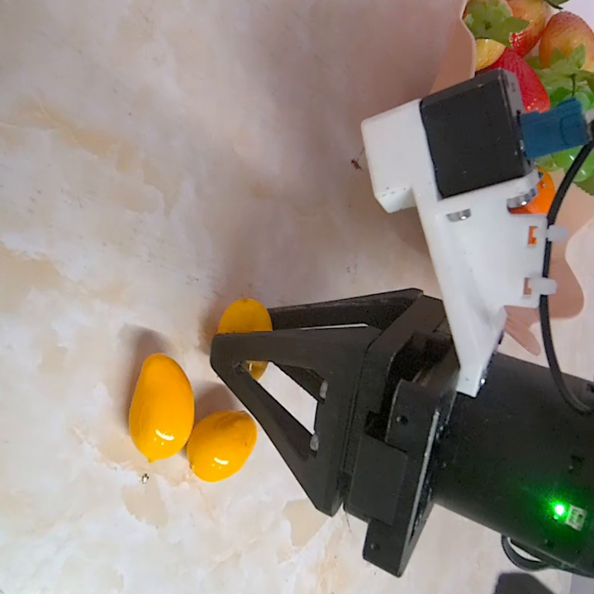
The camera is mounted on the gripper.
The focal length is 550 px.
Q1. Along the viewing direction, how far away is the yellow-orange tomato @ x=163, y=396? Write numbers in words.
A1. Twenty-one centimetres

